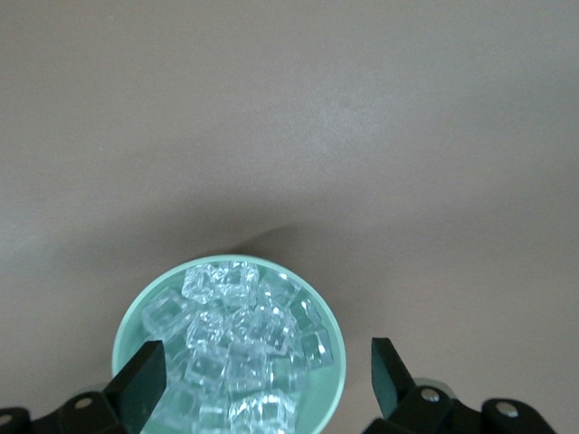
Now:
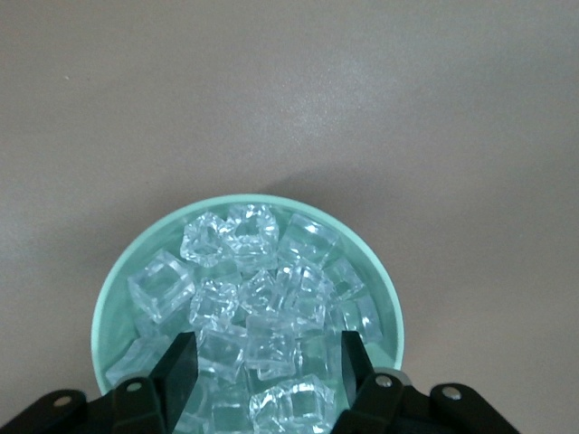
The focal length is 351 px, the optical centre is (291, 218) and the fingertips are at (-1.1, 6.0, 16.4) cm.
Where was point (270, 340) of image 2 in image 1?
[246, 362]
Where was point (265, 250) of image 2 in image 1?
[245, 294]
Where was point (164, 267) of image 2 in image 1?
[168, 300]
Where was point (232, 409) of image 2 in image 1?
[215, 413]
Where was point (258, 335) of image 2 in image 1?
[237, 357]
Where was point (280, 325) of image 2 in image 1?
[254, 350]
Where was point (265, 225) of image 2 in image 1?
[247, 274]
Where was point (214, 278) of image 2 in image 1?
[207, 310]
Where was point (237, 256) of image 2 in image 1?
[225, 296]
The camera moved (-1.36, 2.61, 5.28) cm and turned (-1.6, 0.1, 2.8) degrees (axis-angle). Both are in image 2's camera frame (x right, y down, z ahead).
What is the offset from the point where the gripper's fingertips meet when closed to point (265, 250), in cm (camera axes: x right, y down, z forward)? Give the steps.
Match in image 1: (245, 294)
Lens distortion: small
Corrected for the turn = (245, 294) rotated by (1.6, -0.1, -2.8) degrees = (248, 286)
Disparity in y = 286 - 250 = 36 px
Pixels from centre = 286 - 218 = 68 px
Depth = (focal length × move down - pixels from centre × move ahead) / disparity = (351 × 2.61 - 68 × 5.28) / 36 = (916.11 - 359.04) / 36 = 557.07 / 36 = 15.5 cm
Right of the camera = (x - centre x) × depth / focal length = (265 - 291) × 15.5 / 351 = -1.1 cm
Down from the camera = (y - centre y) × depth / focal length = (250 - 218) × 15.5 / 351 = 1.4 cm
Offset = (right, down, depth) - fingertips = (-1.1, 1.4, 15.5) - (-1.1, 6.0, 16.4) = (0.0, -4.6, -0.9) cm
If I closed now, would that point be between the fingertips? no
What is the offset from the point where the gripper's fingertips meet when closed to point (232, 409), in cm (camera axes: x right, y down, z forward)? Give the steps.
Match in image 1: (215, 413)
Lens distortion: small
Corrected for the turn = (215, 413) rotated by (1.6, -0.1, -2.8) degrees = (225, 404)
Disparity in x = 225 - 232 = -7 px, too small to triangulate
Depth by eye ≈ 17.4 cm
Right of the camera ≈ -3.0 cm
Down from the camera ≈ 9.6 cm
Offset = (right, down, depth) - fingertips = (-3.0, 9.6, 17.4) - (-1.1, 6.0, 16.4) = (-1.9, 3.6, 1.0) cm
If I closed now, would that point be between the fingertips? no
